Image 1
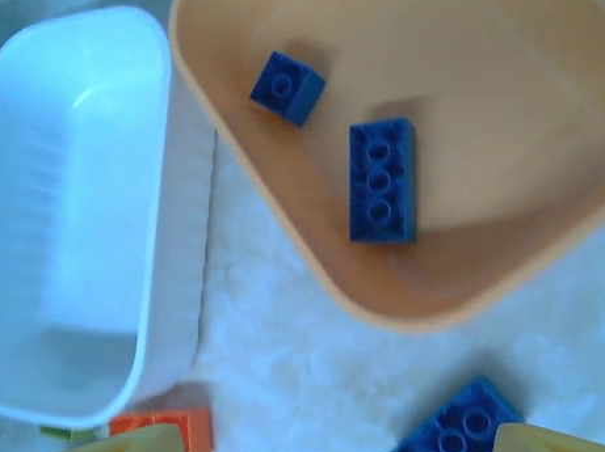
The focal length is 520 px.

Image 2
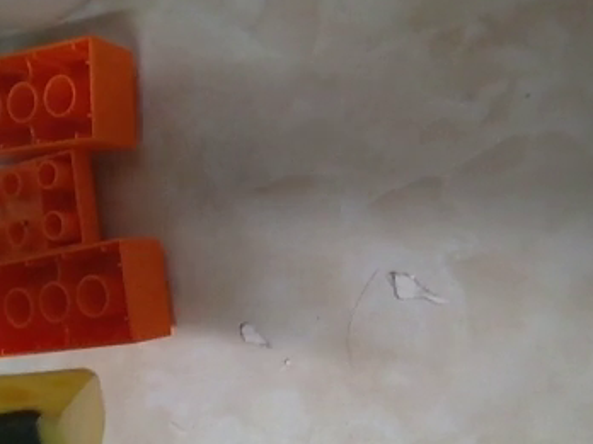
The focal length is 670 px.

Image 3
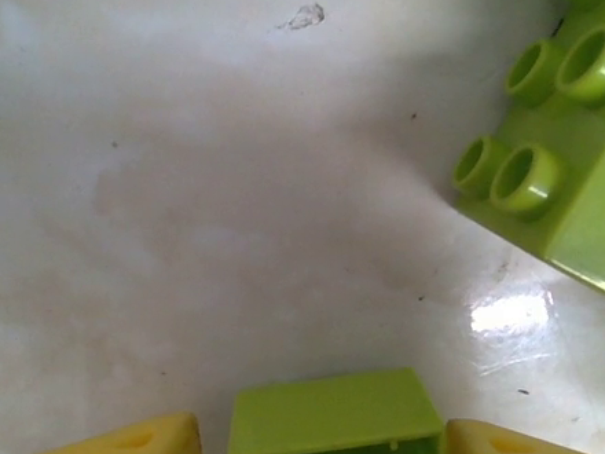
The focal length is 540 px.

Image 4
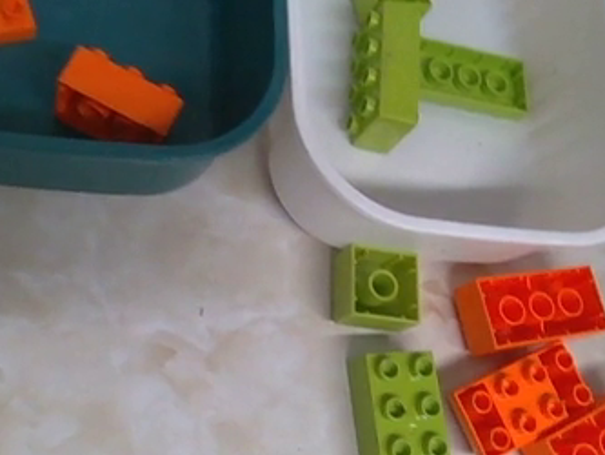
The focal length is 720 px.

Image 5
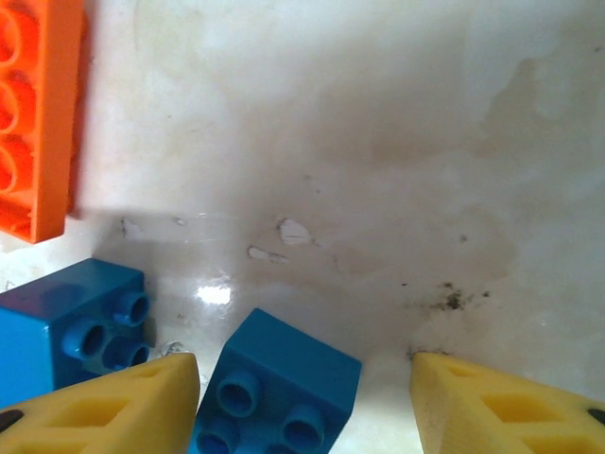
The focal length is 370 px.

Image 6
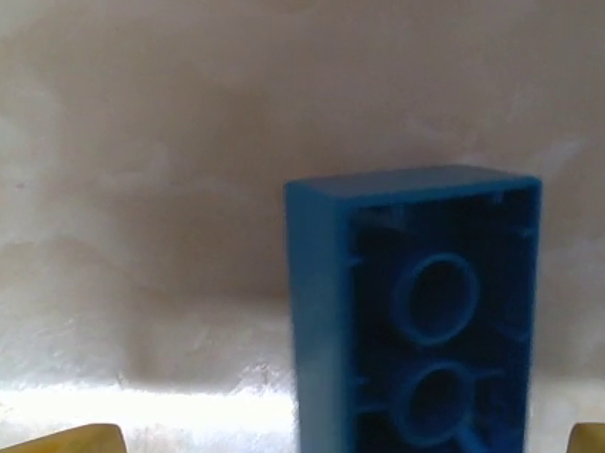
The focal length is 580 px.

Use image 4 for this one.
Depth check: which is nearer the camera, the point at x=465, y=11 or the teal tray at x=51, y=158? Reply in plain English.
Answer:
The teal tray at x=51, y=158, it seems.
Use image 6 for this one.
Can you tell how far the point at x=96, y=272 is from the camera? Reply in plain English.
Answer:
Its depth is about 10.7cm.
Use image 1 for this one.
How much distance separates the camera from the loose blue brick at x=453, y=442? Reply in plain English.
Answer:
The loose blue brick at x=453, y=442 sits about 23.8cm away.
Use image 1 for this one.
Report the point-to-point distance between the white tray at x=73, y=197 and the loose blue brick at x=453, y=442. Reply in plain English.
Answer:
Approximately 31.7cm.
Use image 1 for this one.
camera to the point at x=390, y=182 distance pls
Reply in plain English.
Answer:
Roughly 26.9cm.
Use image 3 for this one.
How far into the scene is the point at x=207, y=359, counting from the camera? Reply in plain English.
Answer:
9.7cm, roughly.
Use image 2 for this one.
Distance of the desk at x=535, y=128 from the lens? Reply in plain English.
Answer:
Roughly 17.3cm from the viewpoint.
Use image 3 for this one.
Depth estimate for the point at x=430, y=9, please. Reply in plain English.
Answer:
Depth: 8.6cm.
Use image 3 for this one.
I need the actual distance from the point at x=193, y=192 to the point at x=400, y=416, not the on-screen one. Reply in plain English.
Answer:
It comes to 4.9cm.
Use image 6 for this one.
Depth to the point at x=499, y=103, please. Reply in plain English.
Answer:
Close to 9.4cm.
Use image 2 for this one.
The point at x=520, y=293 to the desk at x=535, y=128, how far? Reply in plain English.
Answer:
Looks like 4.3cm.
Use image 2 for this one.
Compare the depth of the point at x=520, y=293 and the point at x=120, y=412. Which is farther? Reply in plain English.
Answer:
The point at x=120, y=412 is more distant.
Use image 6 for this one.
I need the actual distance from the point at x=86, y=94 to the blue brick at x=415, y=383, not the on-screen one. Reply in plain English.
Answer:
Somewhere around 7.1cm.
